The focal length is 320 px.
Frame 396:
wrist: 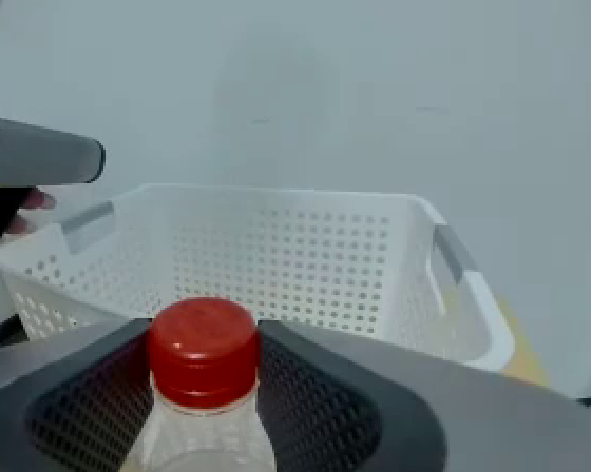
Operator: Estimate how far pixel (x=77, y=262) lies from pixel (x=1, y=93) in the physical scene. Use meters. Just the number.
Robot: 1.354
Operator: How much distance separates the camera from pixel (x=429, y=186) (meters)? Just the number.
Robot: 0.788
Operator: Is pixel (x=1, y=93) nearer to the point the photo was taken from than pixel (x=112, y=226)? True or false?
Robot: False.
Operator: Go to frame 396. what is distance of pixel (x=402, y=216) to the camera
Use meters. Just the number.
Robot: 0.359
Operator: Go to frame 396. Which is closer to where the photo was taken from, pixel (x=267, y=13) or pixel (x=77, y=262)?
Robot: pixel (x=77, y=262)
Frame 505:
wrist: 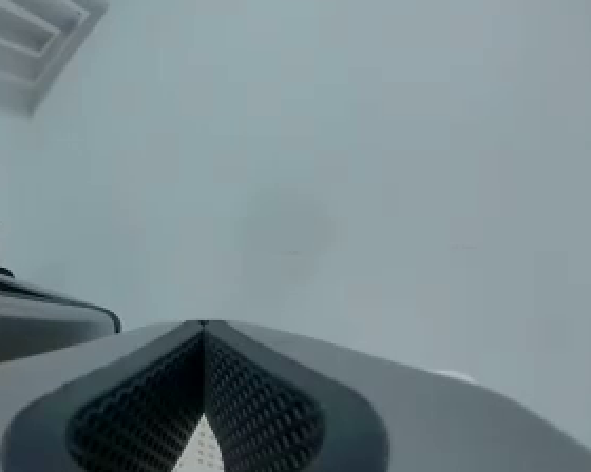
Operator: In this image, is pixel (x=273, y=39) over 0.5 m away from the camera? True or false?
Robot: True.
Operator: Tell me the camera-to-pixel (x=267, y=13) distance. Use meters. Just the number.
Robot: 0.802
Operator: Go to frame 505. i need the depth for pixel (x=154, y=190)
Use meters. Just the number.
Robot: 0.942
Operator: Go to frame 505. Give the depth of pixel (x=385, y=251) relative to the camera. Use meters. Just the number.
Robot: 0.804
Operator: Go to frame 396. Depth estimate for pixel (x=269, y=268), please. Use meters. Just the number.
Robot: 0.421
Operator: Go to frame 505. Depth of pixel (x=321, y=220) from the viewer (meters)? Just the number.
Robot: 0.832
